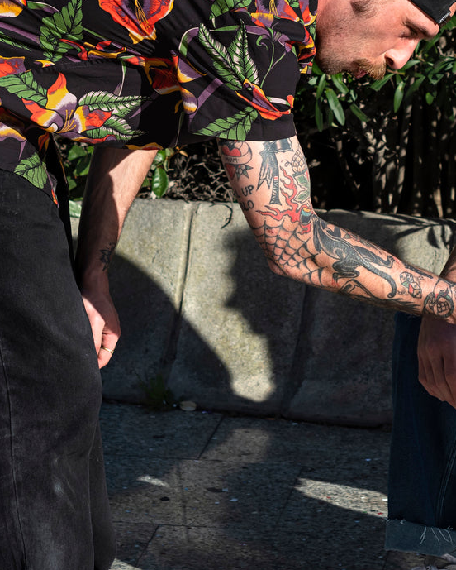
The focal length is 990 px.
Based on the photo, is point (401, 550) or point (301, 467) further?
point (301, 467)

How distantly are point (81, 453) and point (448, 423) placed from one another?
108 centimetres

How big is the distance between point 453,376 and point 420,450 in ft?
0.90

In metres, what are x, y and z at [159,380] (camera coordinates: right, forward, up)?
(-0.31, 4.57, -0.44)

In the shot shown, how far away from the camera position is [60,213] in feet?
8.40

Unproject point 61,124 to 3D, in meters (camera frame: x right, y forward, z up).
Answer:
(-0.39, 2.31, 0.38)

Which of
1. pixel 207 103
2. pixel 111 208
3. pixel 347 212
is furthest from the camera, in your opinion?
pixel 347 212

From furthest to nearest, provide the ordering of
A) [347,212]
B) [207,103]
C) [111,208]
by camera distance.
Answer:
[347,212], [111,208], [207,103]

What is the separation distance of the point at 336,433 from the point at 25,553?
7.17ft

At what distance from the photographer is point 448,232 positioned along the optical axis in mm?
4388

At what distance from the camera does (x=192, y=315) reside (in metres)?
4.64

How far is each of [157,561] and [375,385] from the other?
56.9 inches

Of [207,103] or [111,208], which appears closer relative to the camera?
[207,103]

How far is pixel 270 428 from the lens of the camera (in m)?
4.41

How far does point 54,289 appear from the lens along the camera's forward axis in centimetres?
234

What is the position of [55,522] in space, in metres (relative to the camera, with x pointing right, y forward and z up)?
(-0.42, 2.43, -0.57)

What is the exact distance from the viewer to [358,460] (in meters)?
4.09

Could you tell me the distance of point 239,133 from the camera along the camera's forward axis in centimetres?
219

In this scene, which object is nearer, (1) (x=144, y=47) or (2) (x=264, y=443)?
(1) (x=144, y=47)

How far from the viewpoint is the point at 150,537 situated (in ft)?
11.6

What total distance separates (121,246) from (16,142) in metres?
2.41

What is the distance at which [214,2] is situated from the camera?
212 centimetres

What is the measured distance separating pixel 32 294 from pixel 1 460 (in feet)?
1.32
